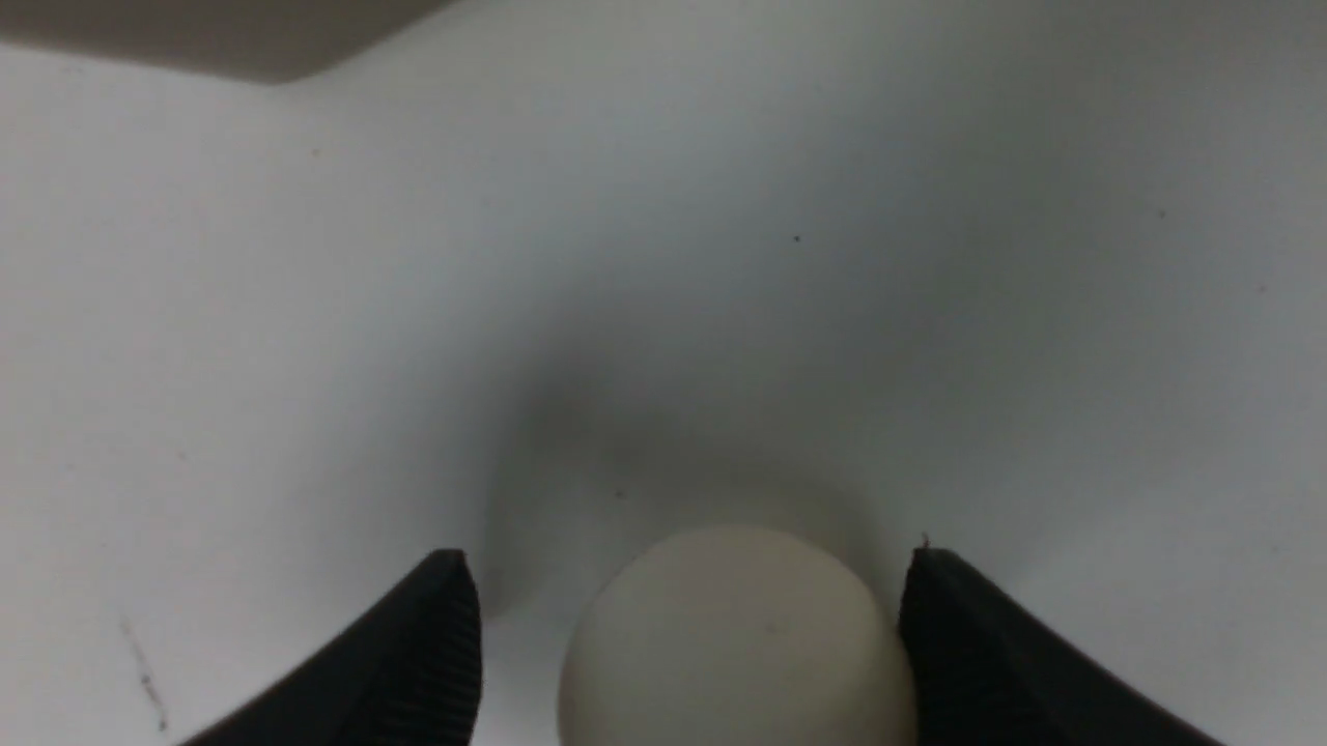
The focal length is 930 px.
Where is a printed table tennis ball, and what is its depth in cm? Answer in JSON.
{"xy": [734, 651], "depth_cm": 9.5}
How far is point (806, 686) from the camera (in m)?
0.095
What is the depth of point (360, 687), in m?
0.082
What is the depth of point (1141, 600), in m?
0.124
